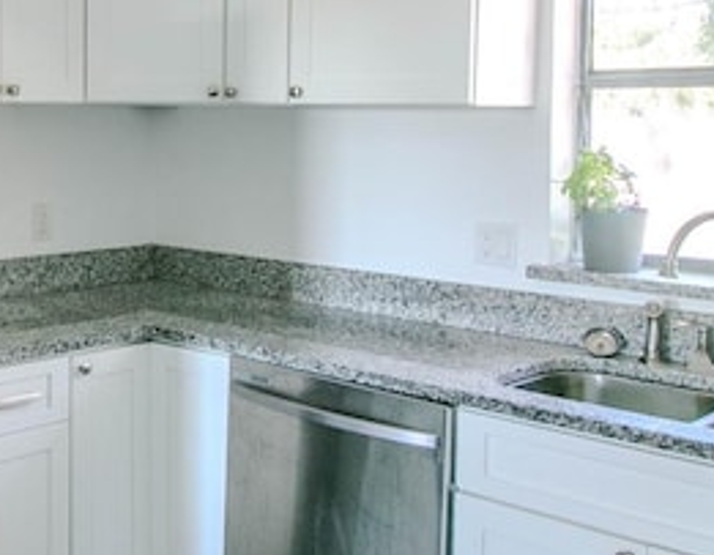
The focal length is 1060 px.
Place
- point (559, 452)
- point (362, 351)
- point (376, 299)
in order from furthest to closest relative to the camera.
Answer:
point (376, 299) → point (362, 351) → point (559, 452)

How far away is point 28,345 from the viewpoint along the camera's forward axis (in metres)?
2.45

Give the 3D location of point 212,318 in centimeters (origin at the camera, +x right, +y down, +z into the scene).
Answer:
(-39, 11, 284)

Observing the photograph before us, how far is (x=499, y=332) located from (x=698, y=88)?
0.76m

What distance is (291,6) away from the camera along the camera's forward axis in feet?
9.03

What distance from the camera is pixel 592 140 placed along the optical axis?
2.81 meters

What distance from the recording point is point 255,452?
2.58 meters

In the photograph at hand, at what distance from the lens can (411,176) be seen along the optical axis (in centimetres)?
295

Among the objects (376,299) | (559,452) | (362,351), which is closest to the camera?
(559,452)

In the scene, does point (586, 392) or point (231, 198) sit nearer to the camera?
point (586, 392)

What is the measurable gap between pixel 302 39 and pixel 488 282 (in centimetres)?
80

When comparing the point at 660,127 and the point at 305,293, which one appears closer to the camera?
the point at 660,127

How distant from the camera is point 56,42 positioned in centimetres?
279

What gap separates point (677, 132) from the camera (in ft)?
8.83

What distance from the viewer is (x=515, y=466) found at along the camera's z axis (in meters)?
2.22

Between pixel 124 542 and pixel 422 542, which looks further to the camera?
pixel 124 542

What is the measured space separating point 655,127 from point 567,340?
567mm

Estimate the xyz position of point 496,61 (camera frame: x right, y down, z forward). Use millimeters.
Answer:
(326, -517, 2559)

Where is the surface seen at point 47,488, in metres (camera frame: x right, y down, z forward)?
(-0.75, 0.51, 2.55)

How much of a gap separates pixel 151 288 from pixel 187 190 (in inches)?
13.6

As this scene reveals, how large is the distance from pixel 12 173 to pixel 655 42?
1805 millimetres

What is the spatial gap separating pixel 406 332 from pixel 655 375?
0.64 metres

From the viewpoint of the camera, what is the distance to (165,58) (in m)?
2.91
